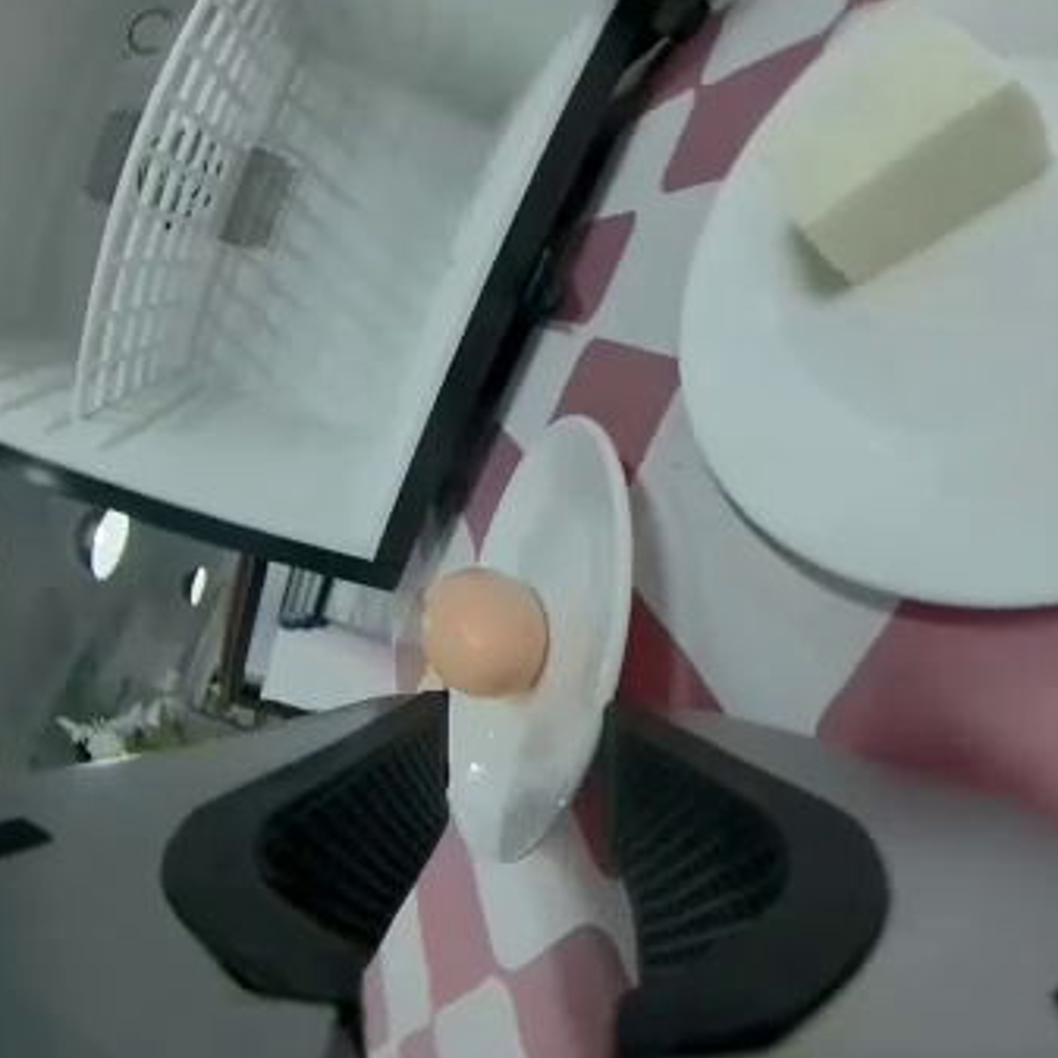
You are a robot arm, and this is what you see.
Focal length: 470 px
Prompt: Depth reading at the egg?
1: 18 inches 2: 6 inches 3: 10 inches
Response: 2: 6 inches

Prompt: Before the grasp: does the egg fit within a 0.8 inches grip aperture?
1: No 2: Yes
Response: 1: No

